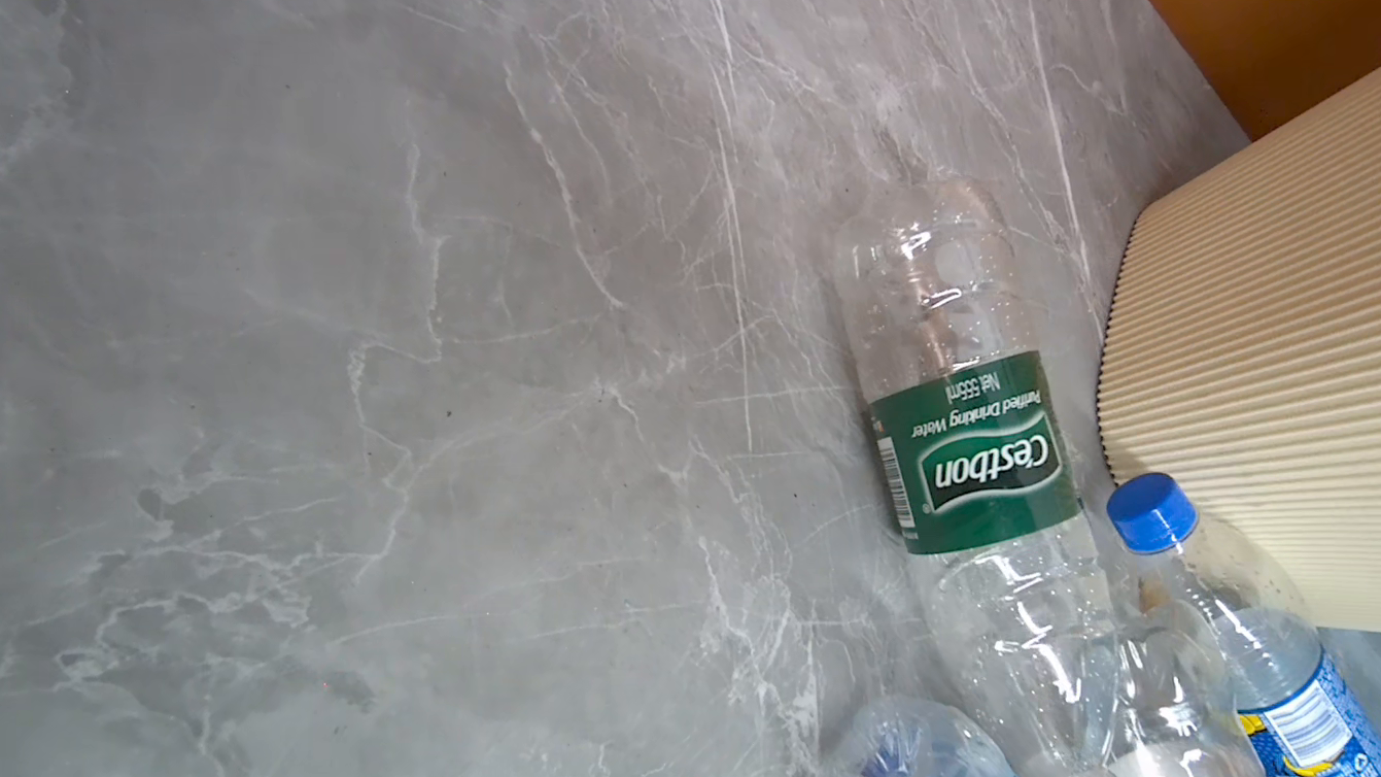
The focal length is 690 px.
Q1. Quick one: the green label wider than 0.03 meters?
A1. Yes

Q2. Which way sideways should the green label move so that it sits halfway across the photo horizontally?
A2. Left

